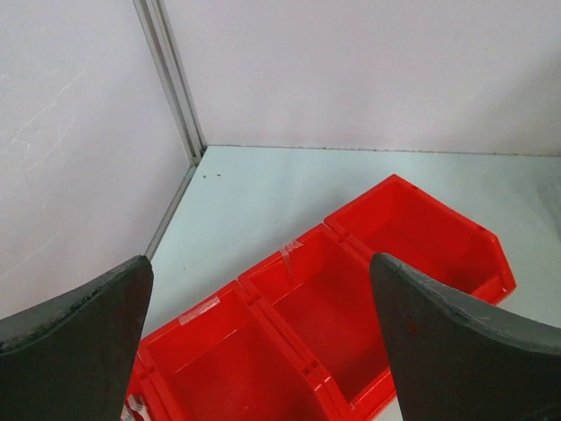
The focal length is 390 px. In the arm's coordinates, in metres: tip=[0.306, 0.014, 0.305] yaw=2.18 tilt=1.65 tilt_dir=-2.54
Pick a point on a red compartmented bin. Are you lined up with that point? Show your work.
Red compartmented bin: at (346, 313)
Going straight down, the gripper lands: below the image
Offset right in the image ≈ 0.056 m
Offset up in the image ≈ 0.143 m
Image right, in the arm's axes = (cos(yaw), sin(yaw)) = (cos(2.18), sin(2.18)) = (-0.572, 0.820)
Image up, in the arm's axes = (-sin(yaw), cos(yaw)) = (-0.820, -0.572)
Move = offset right * image right + offset up * image up = 0.056 * (-0.572, 0.820) + 0.143 * (-0.820, -0.572) = (-0.149, -0.036) m
New position = tip + move = (0.306, 0.014) + (-0.149, -0.036) = (0.157, -0.022) m
Distance to move = sqrt((-0.149)^2 + (-0.036)^2) = 0.153 m
Lined up (within 0.02 m)? 0.153 >= 0.02, so no
